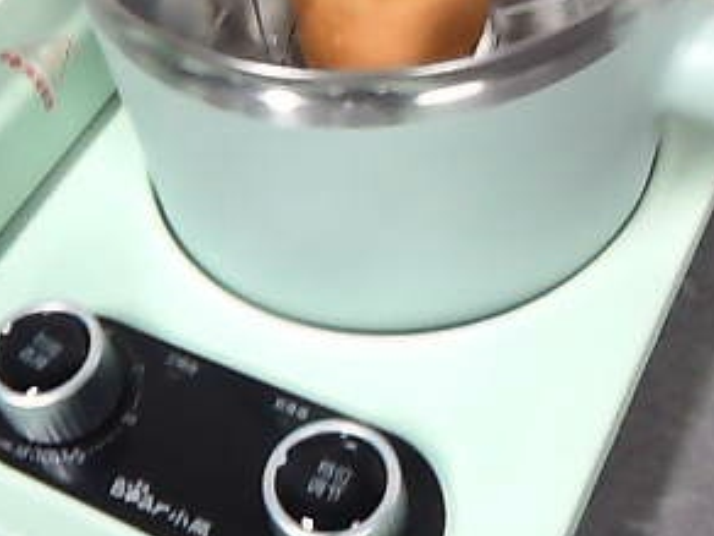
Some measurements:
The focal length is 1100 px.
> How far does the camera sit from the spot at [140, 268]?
I'd say 323 mm.
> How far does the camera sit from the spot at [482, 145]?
I'd say 246 mm.
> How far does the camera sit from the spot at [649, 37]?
I'd say 253 mm.
